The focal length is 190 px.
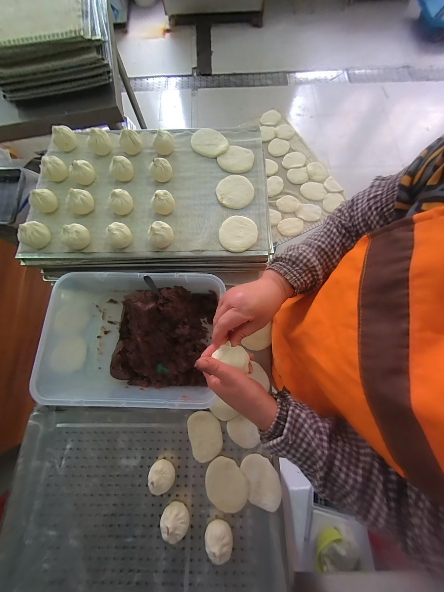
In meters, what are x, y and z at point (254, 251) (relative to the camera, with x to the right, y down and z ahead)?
(0.074, -0.103, 0.444)

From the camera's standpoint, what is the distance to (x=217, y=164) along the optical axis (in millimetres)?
510

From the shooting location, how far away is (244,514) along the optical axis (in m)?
0.412

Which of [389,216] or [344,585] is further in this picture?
[344,585]

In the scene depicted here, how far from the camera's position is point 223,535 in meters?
0.378

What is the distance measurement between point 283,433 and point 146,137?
740 millimetres

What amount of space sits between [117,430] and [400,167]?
265.8 centimetres

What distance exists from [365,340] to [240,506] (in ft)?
1.582

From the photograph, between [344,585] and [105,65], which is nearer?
[344,585]

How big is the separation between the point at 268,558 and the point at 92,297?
2.298 ft

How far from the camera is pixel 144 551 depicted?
40.3 centimetres

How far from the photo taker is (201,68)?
1.904 meters

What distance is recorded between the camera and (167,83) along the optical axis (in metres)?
1.840

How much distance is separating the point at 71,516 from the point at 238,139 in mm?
996

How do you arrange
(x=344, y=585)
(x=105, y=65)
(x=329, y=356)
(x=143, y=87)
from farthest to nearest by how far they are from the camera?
(x=143, y=87) → (x=105, y=65) → (x=344, y=585) → (x=329, y=356)

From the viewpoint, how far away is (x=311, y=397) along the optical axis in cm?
32.0

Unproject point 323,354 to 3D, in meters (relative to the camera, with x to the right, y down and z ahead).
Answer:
(0.123, 0.071, 0.233)

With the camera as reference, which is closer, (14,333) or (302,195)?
(302,195)

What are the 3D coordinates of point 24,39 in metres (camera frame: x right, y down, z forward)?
(-0.646, -0.837, 0.625)

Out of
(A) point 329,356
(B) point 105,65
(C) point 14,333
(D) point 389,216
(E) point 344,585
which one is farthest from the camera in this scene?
(C) point 14,333

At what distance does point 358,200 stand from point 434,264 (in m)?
0.187

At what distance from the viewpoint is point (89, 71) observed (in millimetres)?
695

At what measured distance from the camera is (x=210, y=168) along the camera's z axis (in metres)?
0.509
